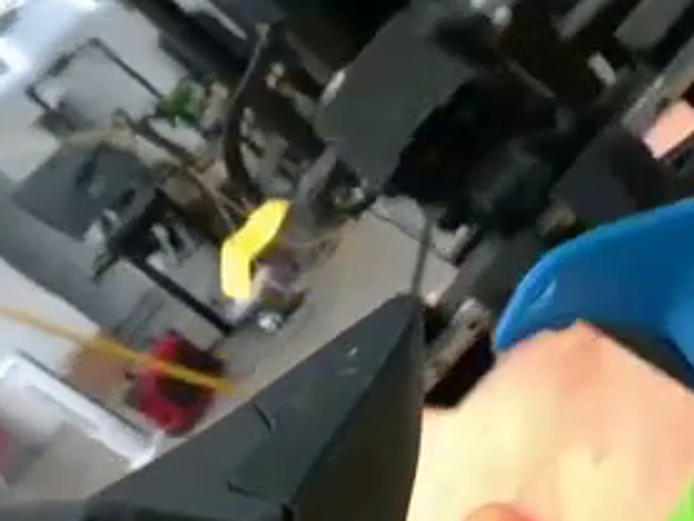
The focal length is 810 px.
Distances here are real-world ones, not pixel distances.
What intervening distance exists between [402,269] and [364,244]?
2.492 ft

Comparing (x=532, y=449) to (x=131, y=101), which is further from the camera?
(x=131, y=101)

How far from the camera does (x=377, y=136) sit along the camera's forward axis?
24.4 centimetres

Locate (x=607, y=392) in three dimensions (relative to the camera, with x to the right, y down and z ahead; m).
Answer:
(0.187, 0.095, 0.567)

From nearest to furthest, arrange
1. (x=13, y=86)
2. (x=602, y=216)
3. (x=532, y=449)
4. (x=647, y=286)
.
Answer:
(x=647, y=286), (x=602, y=216), (x=532, y=449), (x=13, y=86)

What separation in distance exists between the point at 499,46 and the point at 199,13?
0.978 metres

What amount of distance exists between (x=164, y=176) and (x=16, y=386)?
1.395 metres

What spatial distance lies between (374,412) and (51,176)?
16.215 ft

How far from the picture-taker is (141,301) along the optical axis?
512.4 centimetres

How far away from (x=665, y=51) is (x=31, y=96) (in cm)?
504.1

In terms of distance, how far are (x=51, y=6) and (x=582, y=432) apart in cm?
487.6

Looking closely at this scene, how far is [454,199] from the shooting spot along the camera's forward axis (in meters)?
0.271

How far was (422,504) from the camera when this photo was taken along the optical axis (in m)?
0.673

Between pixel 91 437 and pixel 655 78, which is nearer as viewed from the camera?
pixel 655 78

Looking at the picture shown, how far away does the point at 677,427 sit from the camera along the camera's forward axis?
0.485 m

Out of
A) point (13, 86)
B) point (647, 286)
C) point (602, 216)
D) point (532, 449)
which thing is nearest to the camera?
point (647, 286)

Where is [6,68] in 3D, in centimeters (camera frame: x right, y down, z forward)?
(-184.1, -107.0, 482.0)

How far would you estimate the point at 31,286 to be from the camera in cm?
496.9

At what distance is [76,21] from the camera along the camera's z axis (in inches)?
191.38

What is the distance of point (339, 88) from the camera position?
0.821 ft

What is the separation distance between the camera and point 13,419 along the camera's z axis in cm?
495.5

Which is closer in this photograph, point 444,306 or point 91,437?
point 444,306

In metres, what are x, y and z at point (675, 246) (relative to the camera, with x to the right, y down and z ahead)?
(0.082, -0.003, 0.194)
